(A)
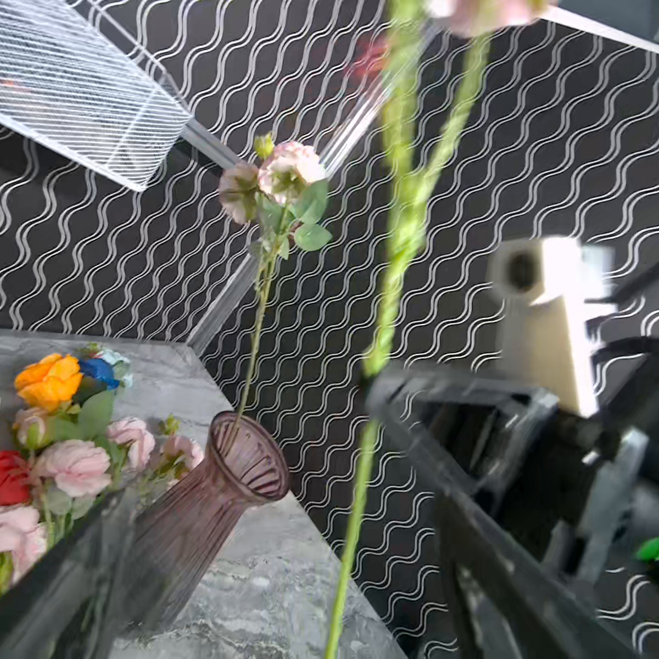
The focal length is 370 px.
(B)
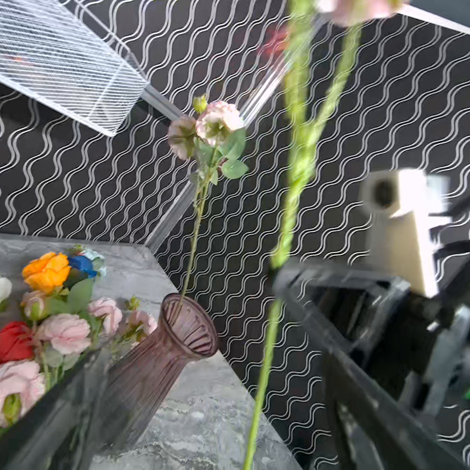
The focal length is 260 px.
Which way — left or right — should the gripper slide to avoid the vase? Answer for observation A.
right
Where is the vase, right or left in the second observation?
left
